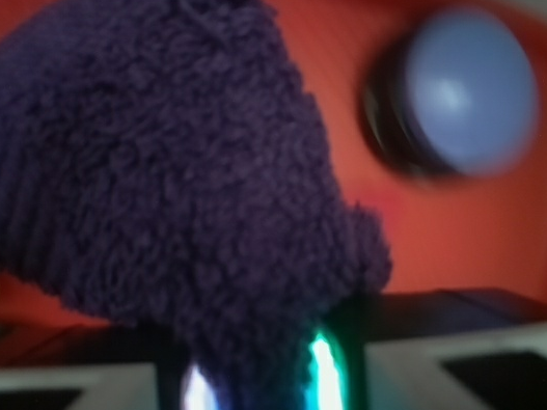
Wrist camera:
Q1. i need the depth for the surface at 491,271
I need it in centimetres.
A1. About 19.5 cm.

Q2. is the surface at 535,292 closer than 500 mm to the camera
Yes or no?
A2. Yes.

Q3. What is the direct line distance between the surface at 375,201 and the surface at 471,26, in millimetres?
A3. About 87 mm.

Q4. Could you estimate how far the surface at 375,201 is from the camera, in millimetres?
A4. About 172 mm.

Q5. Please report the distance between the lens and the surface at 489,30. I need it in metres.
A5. About 0.146 m.

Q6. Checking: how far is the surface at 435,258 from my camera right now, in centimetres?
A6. About 18.5 cm.

